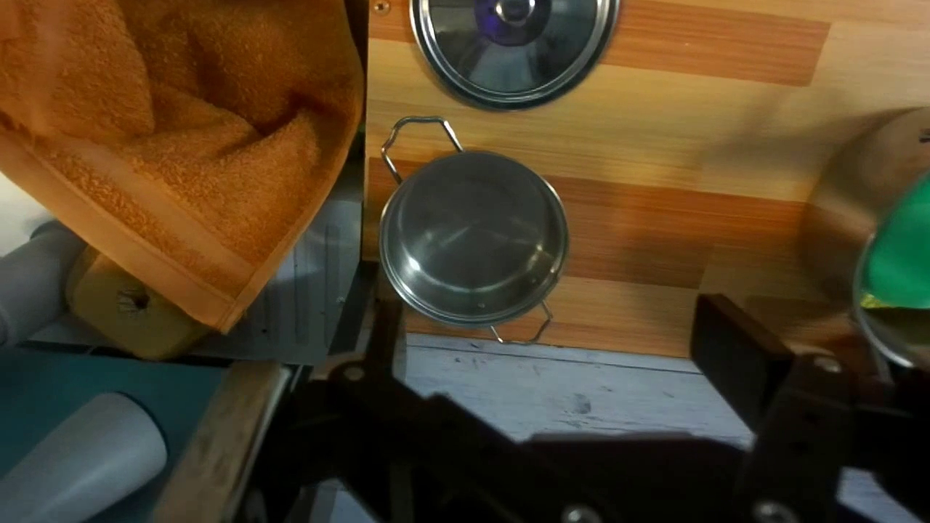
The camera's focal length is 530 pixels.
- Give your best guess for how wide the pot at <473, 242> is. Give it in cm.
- 10.2 cm
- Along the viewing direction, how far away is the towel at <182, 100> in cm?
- 31.6 cm
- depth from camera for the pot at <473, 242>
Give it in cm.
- 30.0 cm
